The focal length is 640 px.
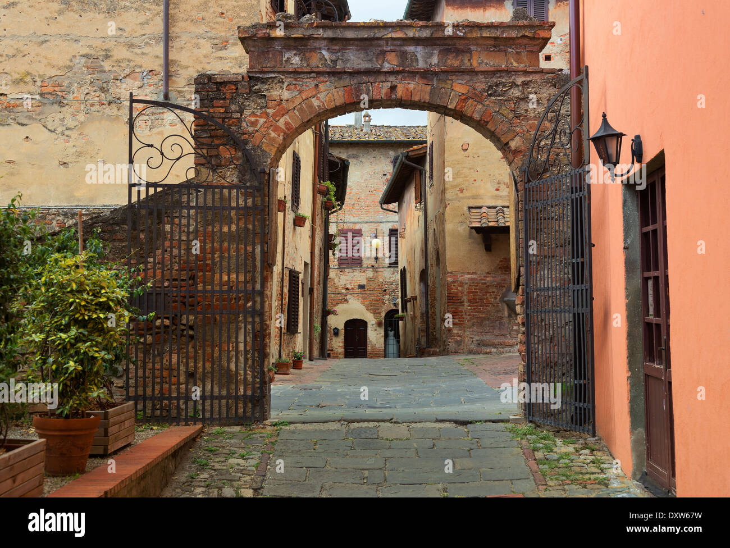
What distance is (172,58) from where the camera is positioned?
39.9 ft

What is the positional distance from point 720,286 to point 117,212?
19.3ft

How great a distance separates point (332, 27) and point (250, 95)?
119cm

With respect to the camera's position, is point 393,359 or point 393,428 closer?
point 393,428

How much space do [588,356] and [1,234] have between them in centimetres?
495

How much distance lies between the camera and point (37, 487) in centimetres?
362

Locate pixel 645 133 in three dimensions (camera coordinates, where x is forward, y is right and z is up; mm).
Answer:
(4461, 1946, 972)

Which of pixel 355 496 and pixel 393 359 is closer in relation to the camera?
pixel 355 496

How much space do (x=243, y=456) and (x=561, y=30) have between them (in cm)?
1421

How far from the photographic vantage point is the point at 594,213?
6230mm

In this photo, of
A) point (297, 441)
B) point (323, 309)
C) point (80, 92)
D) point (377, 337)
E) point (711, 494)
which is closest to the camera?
point (711, 494)

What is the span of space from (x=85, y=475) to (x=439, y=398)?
5138 millimetres

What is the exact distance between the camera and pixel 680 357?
376 cm

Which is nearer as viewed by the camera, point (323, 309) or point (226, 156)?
point (226, 156)

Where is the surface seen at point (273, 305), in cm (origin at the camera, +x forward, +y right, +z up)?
(1093, -156, -53)

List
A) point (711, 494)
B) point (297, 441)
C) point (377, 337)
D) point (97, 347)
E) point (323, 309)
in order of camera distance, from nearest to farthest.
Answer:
point (711, 494)
point (97, 347)
point (297, 441)
point (323, 309)
point (377, 337)

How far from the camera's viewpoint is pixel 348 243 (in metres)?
28.0

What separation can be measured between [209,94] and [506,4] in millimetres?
11027

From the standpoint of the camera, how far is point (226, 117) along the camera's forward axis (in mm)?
7105

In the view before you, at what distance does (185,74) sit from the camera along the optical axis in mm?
12148

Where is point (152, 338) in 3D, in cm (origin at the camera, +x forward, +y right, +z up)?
(658, -217, -66)

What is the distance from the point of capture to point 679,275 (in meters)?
3.72

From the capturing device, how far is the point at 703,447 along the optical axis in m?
3.34
